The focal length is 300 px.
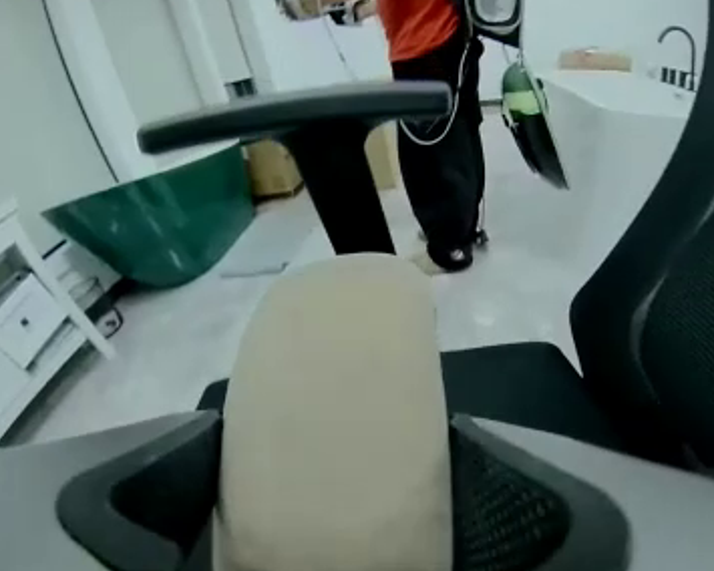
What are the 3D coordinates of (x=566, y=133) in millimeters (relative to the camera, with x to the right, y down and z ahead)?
(840, -590, 1000)

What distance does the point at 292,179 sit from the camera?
6.843ft

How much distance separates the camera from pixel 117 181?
1.643 m

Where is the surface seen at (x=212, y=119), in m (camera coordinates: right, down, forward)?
(-0.102, -0.118, 0.184)

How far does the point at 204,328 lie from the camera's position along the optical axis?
1179 millimetres

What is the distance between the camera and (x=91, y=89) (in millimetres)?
1233

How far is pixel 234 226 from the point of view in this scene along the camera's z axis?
67.72 inches

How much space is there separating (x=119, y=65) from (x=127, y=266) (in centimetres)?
159.6

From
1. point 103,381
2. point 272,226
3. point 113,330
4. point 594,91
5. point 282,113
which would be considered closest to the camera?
point 282,113

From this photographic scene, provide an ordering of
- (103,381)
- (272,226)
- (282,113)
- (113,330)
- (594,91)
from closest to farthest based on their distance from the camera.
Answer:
(282,113) → (594,91) → (103,381) → (113,330) → (272,226)

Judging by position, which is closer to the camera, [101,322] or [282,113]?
[282,113]

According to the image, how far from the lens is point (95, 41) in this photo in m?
1.141

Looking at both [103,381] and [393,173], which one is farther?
[393,173]

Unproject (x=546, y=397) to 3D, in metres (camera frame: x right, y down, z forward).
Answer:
(0.207, 0.123, 0.297)

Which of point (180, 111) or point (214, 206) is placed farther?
point (180, 111)

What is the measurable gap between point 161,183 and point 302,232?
786mm

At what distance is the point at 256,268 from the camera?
1474 mm

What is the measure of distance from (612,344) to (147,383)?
4.318 ft

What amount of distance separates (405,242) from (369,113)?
122.6 cm

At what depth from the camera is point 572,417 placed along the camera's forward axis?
0.895 feet

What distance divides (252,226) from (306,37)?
3036 millimetres

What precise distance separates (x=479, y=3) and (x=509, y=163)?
5.210ft

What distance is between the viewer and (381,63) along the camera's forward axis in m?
3.374
